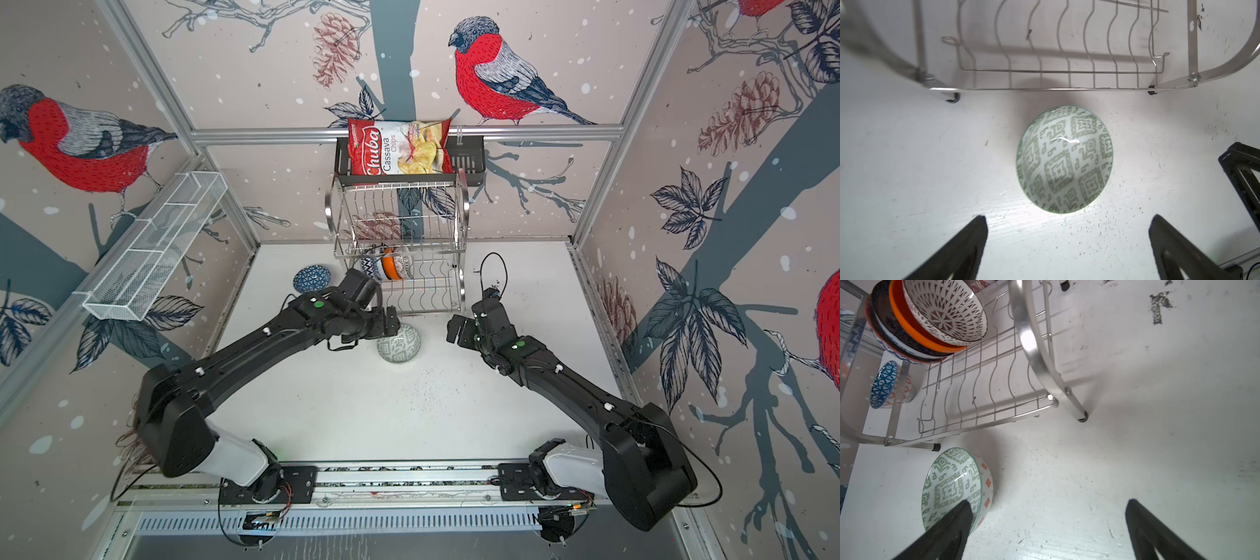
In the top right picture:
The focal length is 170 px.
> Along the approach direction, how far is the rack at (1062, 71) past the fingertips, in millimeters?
193 millimeters
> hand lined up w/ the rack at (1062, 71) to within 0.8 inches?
no
